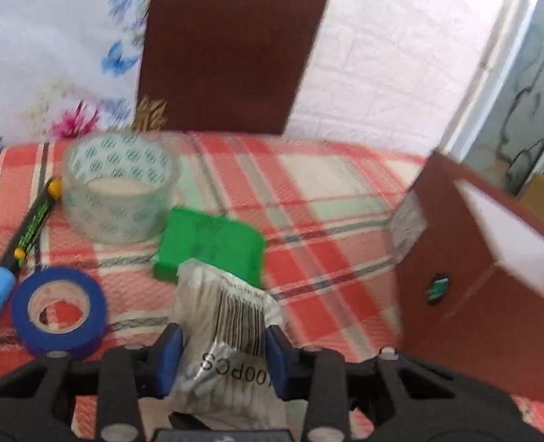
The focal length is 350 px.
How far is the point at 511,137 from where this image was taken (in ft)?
3.008

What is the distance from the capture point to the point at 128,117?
1.127 ft

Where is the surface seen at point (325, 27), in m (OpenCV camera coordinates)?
(0.080, -0.259, 0.418)

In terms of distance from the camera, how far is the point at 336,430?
60 millimetres

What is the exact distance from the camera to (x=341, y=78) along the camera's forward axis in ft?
1.611

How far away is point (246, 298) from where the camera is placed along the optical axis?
5.83 inches

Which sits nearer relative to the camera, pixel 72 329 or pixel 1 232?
pixel 72 329

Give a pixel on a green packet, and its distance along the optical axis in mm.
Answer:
[209,245], 234 mm

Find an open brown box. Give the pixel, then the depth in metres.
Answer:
[491, 306], 0.191 metres

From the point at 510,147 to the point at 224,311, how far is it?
3.965 feet

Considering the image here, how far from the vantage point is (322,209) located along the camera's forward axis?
0.350 metres

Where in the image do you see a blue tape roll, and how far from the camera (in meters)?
(59, 311), 0.173 meters

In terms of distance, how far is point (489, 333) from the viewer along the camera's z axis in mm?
205

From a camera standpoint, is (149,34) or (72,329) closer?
(72,329)

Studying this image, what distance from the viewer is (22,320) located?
14.4 centimetres

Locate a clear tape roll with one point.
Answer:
[122, 189]

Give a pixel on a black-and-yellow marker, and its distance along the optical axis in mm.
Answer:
(31,231), 193 mm

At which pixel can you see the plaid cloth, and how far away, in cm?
[326, 212], 34.7 cm

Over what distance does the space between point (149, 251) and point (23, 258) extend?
0.089 metres

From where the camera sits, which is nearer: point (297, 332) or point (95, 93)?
point (297, 332)

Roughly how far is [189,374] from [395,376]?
8.0cm

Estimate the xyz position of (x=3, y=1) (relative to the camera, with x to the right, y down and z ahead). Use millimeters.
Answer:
(-221, -204, 192)

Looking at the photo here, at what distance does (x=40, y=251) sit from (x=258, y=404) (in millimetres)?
174
